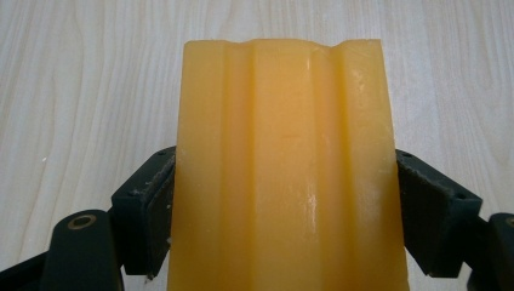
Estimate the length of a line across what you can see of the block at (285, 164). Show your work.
Actual size ~ 6.6 cm
Edges: (176, 164), (397, 164)
Size in the image = 397 - 176 = 221 px
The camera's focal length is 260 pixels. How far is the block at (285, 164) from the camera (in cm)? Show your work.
Depth = focal length * actual size / size in the image = 260 * 6.6 / 221 = 7.8 cm
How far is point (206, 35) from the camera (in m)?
0.193
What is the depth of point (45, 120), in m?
0.182
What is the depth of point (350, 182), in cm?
7.6
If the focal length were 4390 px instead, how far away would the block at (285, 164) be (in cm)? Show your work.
Depth = focal length * actual size / size in the image = 4390 * 6.6 / 221 = 131.1 cm
